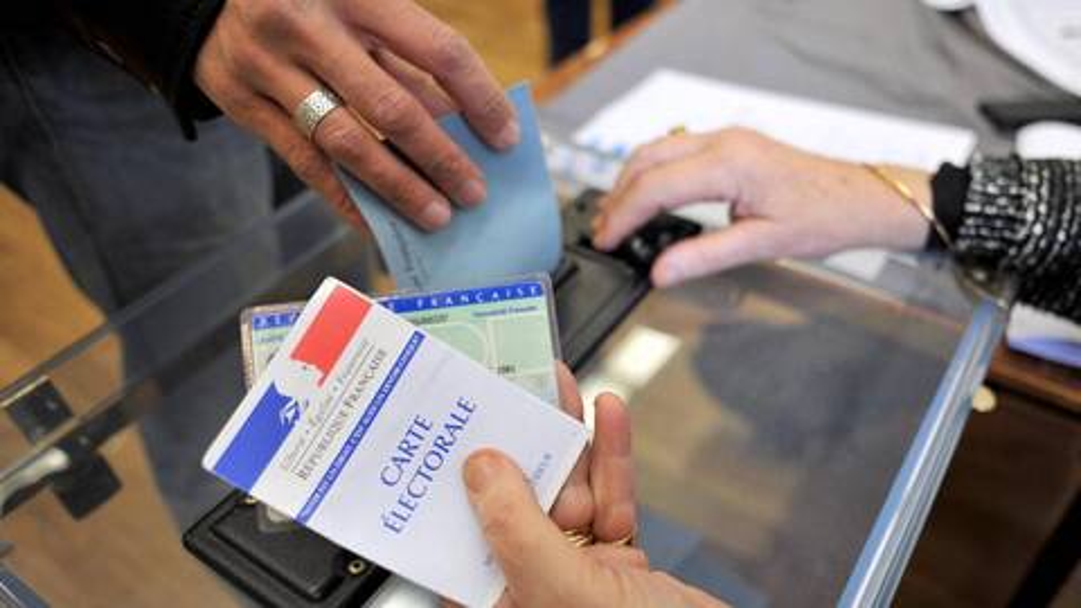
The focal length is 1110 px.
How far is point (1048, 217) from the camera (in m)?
0.535
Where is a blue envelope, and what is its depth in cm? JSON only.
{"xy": [480, 228], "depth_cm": 47.1}
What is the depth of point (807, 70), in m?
0.774
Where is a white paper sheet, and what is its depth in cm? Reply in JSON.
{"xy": [769, 120], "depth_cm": 71.6}
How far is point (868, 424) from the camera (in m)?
0.508
